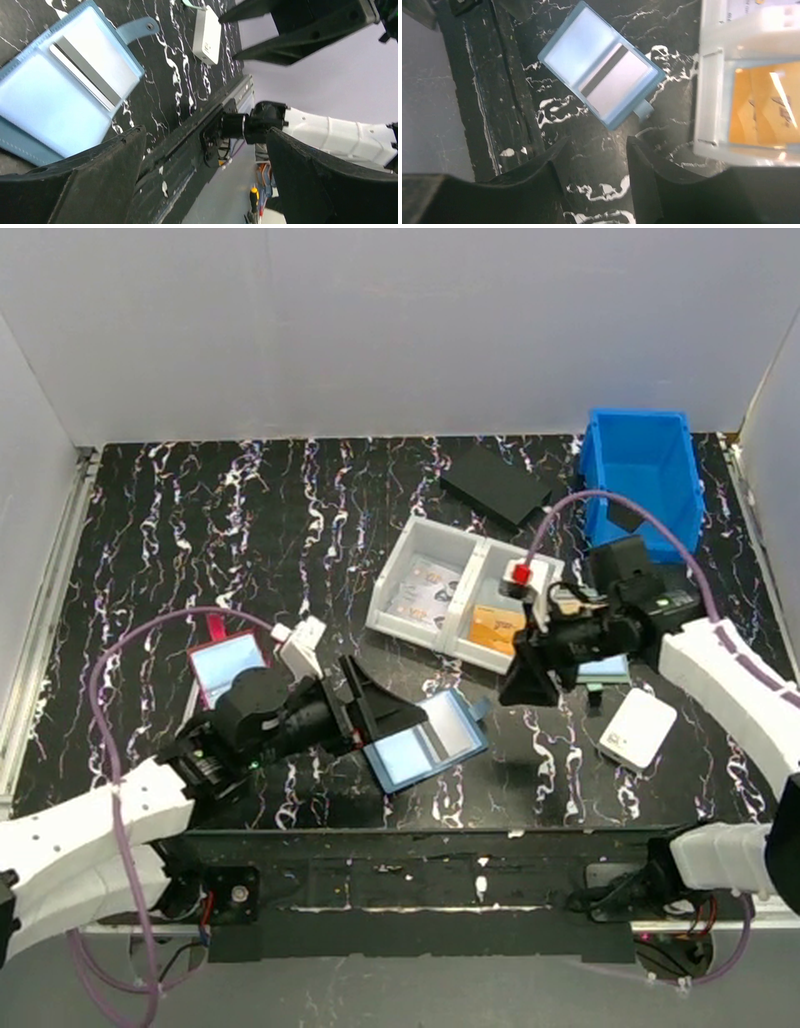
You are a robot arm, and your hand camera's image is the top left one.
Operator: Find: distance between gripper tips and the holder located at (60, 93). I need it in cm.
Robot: 13.8cm
